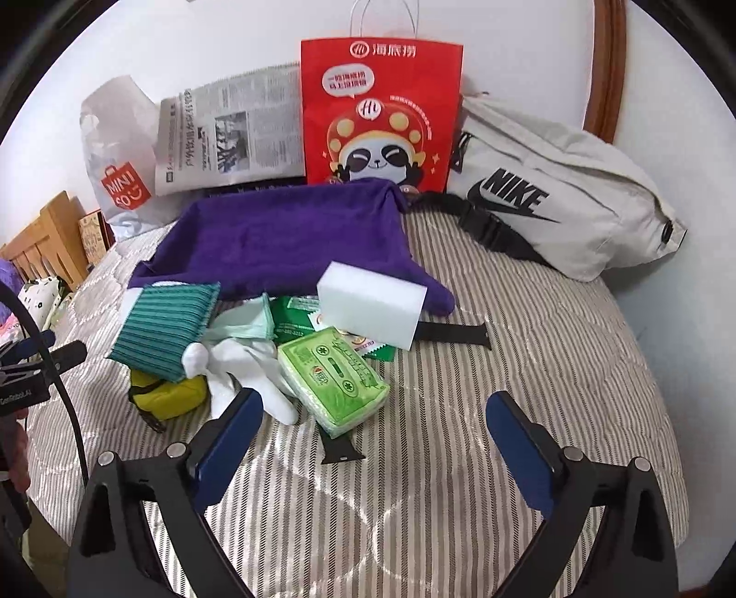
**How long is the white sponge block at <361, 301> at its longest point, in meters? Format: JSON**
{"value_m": 0.080}

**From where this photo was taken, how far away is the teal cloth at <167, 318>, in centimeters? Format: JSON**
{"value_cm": 19.7}

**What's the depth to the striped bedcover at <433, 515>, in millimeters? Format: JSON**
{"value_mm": 152}

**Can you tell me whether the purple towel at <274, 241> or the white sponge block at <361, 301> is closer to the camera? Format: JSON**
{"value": "white sponge block"}

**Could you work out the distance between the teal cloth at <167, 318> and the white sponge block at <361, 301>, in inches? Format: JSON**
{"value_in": 6.7}

